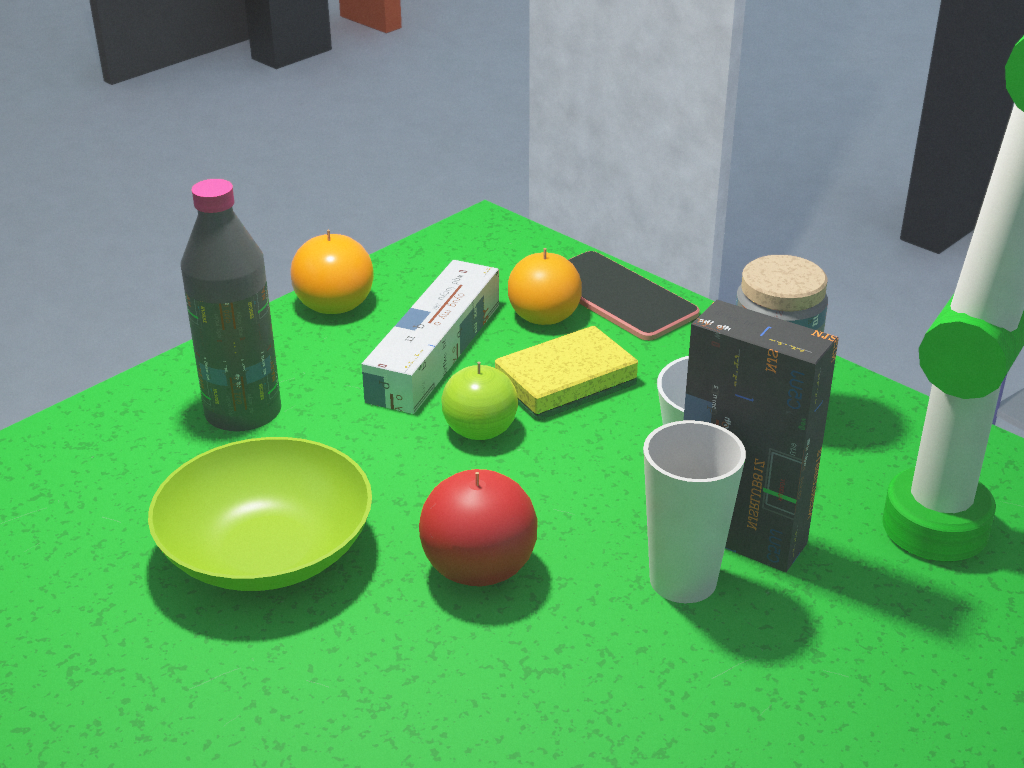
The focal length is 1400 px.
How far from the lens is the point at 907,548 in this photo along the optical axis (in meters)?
1.003

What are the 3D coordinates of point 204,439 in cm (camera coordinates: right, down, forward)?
(-24.7, 4.5, 112.4)

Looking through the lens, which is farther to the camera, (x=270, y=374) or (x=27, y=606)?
(x=270, y=374)

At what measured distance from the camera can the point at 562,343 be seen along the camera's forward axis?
1.192 meters

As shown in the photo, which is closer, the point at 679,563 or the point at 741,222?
the point at 679,563

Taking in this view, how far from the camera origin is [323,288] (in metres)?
1.239

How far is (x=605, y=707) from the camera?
0.889 m

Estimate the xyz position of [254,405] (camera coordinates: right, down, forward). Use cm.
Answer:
(-20.7, 1.7, 112.4)

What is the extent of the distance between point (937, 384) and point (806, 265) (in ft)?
0.614

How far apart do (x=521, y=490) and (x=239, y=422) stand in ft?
0.920

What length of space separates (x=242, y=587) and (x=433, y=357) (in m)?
0.298

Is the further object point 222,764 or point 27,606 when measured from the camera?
point 27,606

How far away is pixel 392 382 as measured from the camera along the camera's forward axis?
1140 mm

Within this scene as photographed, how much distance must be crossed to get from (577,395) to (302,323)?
0.909 feet

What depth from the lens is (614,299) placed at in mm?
1284

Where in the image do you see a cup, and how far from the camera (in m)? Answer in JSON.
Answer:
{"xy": [689, 505], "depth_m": 0.907}

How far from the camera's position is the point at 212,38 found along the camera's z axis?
4250 mm

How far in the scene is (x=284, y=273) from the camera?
316.3cm

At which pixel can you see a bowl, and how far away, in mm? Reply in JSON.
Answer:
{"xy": [260, 512], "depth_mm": 1042}
